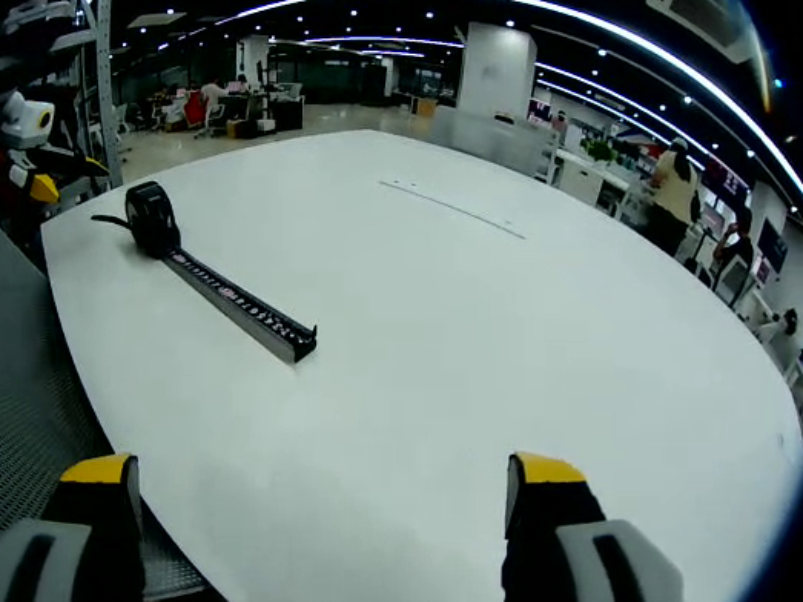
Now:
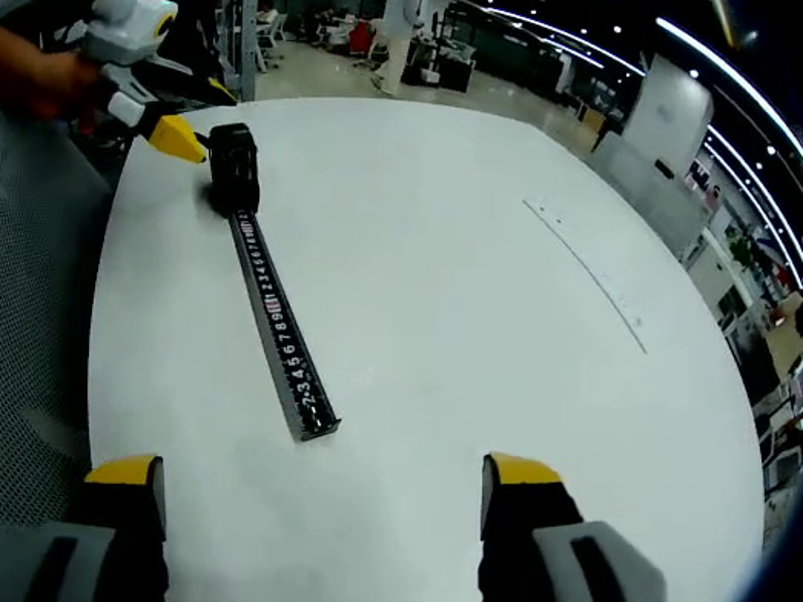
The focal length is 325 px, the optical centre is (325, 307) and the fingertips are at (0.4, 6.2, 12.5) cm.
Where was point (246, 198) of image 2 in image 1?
[170, 240]
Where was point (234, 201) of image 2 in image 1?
[162, 243]
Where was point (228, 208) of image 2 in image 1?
[157, 250]
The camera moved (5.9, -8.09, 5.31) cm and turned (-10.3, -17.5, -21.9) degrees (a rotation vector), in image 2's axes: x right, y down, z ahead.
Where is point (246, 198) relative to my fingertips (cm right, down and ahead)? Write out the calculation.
Match in image 1: (170, 240)
Lens distortion: too large to triangulate
Estimated depth ≈ 30.7 cm
Right of the camera ≈ -7.9 cm
Down from the camera ≈ -10.9 cm
Offset = (right, down, depth) - fingertips = (-7.9, -10.9, 30.7) - (0.4, 6.2, 12.5) = (-8.3, -17.1, 18.2) cm
Between the fingers? no
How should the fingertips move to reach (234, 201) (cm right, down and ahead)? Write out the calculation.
Match in image 1: (162, 243)
Lens distortion: too large to triangulate
Estimated depth ≈ 30.6 cm
Right of the camera ≈ -9.1 cm
Down from the camera ≈ -10.7 cm
Offset = (right, down, depth) - fingertips = (-9.1, -10.7, 30.6) - (0.4, 6.2, 12.5) = (-9.5, -16.9, 18.1) cm
Between the fingers? no
